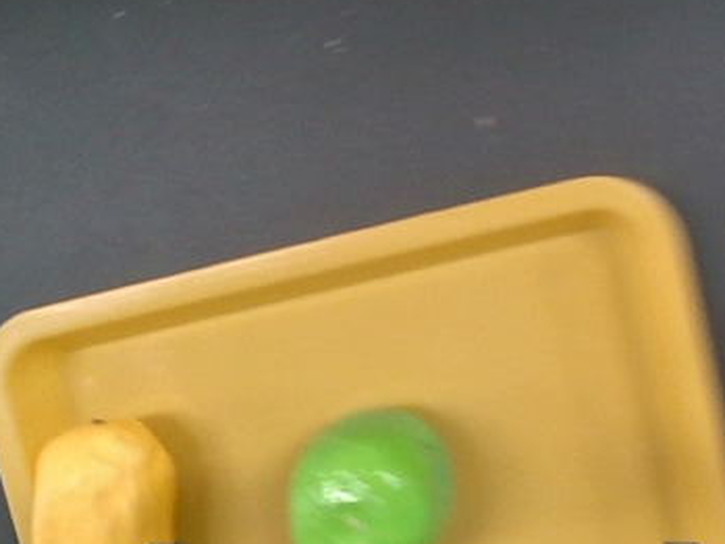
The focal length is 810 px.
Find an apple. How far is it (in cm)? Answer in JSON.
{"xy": [372, 495], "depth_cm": 32.8}
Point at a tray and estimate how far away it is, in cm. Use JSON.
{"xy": [354, 256], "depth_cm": 36.2}
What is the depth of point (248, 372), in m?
0.40
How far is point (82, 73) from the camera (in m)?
0.39
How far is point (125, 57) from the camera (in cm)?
38.6
